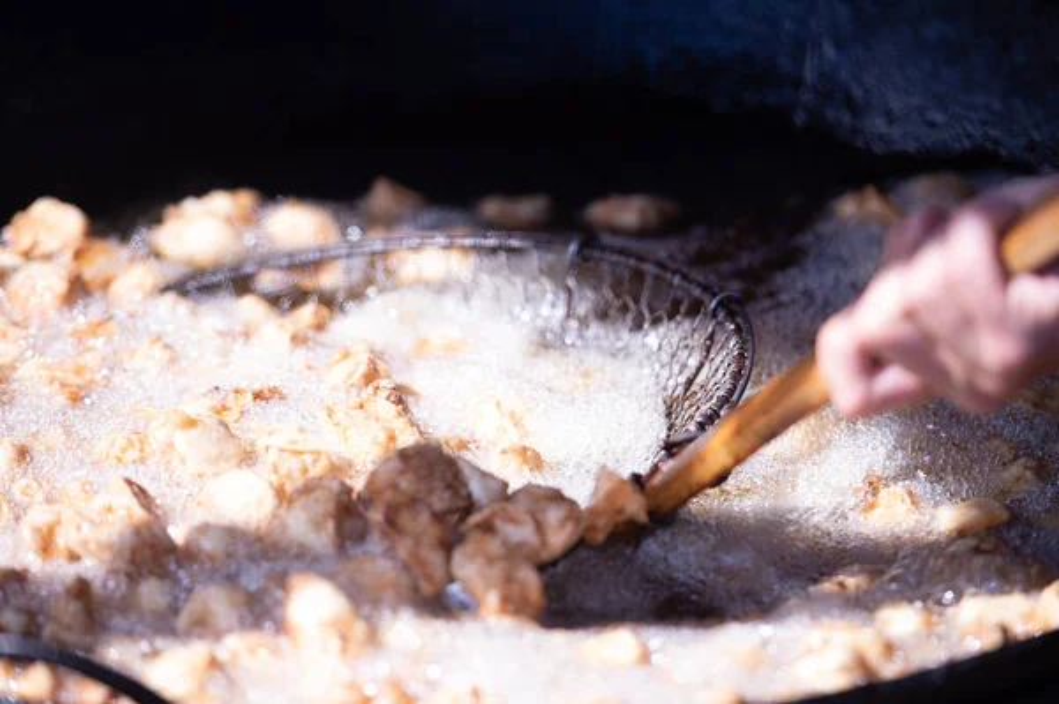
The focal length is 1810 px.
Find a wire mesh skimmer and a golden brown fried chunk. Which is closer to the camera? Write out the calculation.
Wire mesh skimmer: at (544, 302), depth ≈ 103.8 cm
Golden brown fried chunk: at (420, 482), depth ≈ 76.9 cm
Depths: 76.9 < 103.8
Closer: golden brown fried chunk
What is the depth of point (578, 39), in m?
1.176
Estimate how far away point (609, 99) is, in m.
1.187
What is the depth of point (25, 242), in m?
1.042
